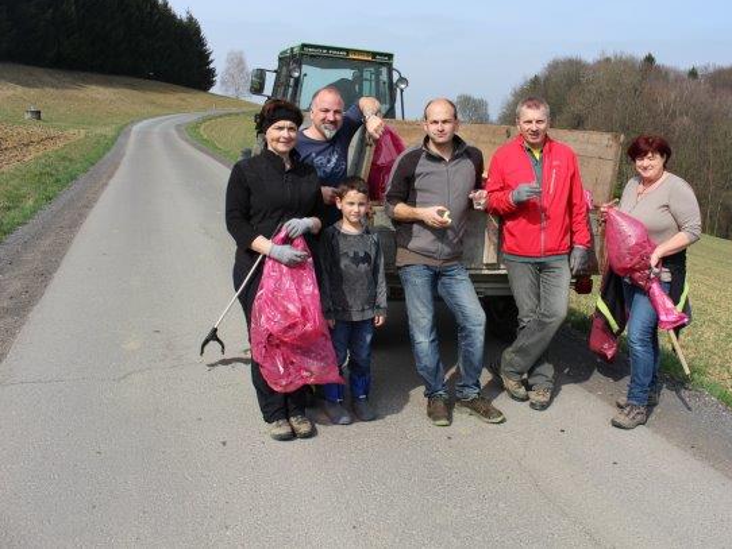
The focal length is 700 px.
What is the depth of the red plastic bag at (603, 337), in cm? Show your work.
Edge pixels: (595, 312), (611, 361)
Actual size ≈ 35.1 cm
Apparent size = √((611 - 595)² + (361 - 312)²) = 52 px
Depth = focal length · actual size / apparent size = 700 · 35.1 / 52 = 472.5 cm
